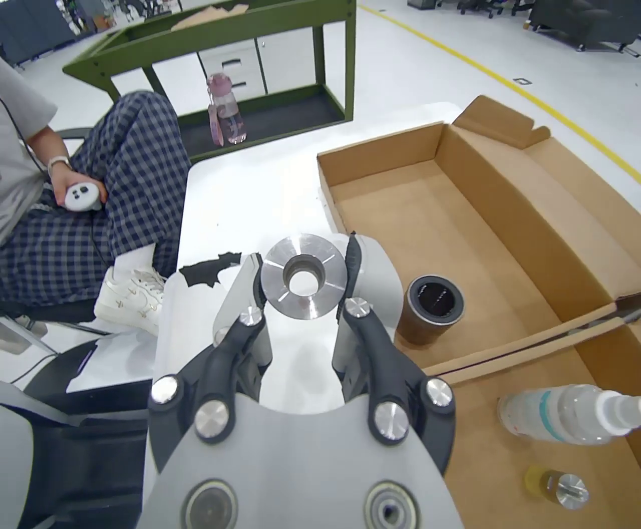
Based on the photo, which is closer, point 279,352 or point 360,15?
point 279,352

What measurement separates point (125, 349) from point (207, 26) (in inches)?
31.30

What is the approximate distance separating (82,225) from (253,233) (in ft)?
1.304

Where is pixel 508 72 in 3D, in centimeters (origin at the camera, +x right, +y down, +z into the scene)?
(167.3, -153.9, 181.5)

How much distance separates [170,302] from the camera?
23.7 cm

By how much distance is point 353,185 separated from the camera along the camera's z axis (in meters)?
0.407

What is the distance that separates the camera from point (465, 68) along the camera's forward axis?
190.8cm

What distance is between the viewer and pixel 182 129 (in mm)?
976

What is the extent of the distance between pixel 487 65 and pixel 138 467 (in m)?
3.209

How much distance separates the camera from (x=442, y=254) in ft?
1.032

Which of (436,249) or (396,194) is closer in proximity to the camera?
(436,249)

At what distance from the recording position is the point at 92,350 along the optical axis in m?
0.586

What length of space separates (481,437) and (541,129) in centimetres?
51.8

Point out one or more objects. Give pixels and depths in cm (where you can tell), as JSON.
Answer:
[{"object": "metal ring", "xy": [322, 295]}, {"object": "cardboard box", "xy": [451, 201], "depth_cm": 35.8}]

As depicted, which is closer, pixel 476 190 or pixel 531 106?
pixel 476 190

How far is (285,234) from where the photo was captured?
37.9 cm

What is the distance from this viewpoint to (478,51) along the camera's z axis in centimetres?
209.1

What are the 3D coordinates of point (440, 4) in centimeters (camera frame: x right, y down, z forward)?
(188.1, -360.7, 307.1)
